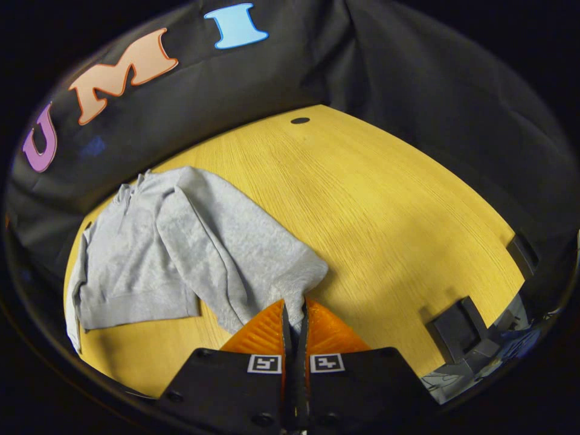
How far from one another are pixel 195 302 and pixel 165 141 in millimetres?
607

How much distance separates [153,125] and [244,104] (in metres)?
0.322

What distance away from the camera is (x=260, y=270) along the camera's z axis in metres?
0.217

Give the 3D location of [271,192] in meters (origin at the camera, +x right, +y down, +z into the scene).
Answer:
(-0.031, -0.048, 0.321)

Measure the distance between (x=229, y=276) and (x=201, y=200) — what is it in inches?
6.22

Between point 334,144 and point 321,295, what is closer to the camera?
point 321,295

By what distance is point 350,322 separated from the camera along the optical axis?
0.161 m

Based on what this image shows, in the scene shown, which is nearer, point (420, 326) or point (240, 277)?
point (420, 326)

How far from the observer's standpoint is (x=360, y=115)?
681 millimetres

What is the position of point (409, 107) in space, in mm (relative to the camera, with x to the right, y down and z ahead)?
(435, -465, 499)

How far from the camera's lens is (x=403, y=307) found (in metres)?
0.155

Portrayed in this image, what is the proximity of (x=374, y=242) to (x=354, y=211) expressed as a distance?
61 millimetres

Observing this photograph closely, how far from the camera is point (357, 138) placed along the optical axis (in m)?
0.393

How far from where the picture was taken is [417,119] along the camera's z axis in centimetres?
50.8

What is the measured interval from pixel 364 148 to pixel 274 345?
1.307ft

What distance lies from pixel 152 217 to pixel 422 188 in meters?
0.499

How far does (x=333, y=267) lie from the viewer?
0.208m

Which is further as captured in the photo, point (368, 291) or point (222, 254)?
point (222, 254)

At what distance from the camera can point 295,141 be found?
0.432 meters

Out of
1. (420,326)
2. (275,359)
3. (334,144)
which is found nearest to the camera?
(275,359)

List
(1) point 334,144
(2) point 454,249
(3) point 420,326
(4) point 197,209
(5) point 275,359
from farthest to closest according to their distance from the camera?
(1) point 334,144
(4) point 197,209
(2) point 454,249
(3) point 420,326
(5) point 275,359

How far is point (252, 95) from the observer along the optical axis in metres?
0.517

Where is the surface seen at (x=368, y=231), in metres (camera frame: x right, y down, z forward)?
(0.099, 0.020, 0.229)
